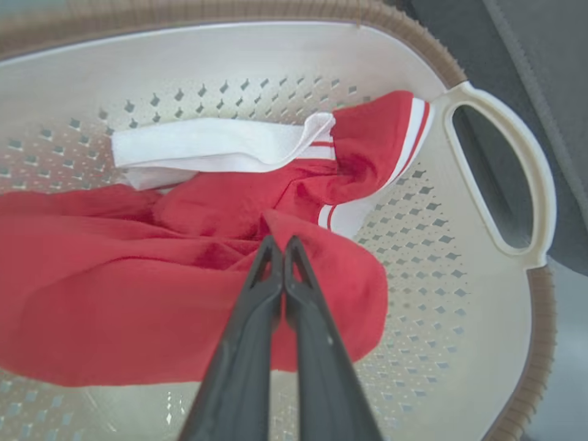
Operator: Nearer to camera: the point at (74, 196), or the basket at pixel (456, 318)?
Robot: The point at (74, 196)
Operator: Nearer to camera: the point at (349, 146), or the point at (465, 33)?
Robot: The point at (349, 146)
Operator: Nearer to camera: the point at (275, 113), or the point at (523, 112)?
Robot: The point at (275, 113)
